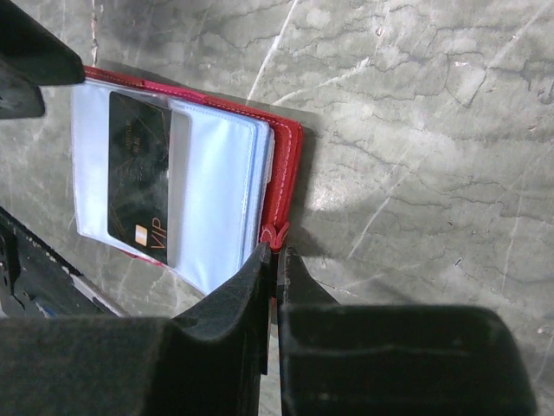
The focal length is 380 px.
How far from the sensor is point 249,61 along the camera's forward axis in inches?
6.39

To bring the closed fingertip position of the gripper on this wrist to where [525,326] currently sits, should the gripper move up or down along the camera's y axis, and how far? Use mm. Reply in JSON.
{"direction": "down", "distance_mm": 21}

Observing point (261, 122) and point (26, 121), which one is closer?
point (261, 122)

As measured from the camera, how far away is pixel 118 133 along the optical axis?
0.668ft

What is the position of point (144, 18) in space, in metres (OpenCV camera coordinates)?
(-0.068, -0.098, 0.196)

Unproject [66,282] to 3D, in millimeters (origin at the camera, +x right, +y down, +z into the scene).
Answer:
(-178, 62, 323)

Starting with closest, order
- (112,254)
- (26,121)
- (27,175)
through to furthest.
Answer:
1. (112,254)
2. (26,121)
3. (27,175)

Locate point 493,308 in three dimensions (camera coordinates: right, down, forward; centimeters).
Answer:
(7.4, 3.4, 12.4)

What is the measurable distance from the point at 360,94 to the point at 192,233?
0.106m

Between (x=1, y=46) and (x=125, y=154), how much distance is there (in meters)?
0.068

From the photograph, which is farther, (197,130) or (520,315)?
(197,130)

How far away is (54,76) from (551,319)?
220 mm

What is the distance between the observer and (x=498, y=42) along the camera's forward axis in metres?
0.107

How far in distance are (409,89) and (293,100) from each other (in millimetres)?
48

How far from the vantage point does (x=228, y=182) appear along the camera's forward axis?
16.7 centimetres

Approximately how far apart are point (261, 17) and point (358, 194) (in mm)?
83

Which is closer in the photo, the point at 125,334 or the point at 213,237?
the point at 125,334

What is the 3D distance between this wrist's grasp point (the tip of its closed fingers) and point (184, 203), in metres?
0.064

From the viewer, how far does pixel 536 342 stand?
0.118m

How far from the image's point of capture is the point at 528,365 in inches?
4.77

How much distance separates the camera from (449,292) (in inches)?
5.19

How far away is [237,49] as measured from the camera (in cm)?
16.5

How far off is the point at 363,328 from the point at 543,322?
11.7cm

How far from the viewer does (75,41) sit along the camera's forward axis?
0.239m

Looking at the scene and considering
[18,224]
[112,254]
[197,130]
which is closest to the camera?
[197,130]

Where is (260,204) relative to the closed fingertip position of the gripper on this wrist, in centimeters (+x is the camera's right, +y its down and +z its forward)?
(-0.8, -1.9, 1.3)

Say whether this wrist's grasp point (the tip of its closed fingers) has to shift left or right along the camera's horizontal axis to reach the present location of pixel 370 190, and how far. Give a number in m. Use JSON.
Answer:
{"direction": "right", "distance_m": 0.035}
